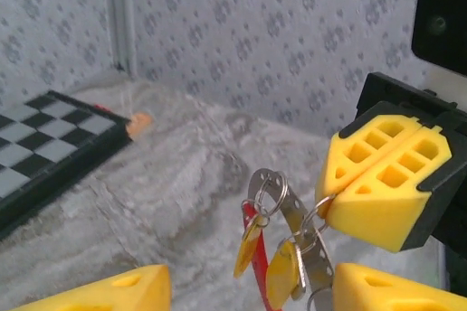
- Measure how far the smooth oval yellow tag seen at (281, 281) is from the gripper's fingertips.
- It's 0.070 m.
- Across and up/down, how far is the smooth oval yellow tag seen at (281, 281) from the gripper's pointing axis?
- Move 0.014 m right and 0.048 m down.
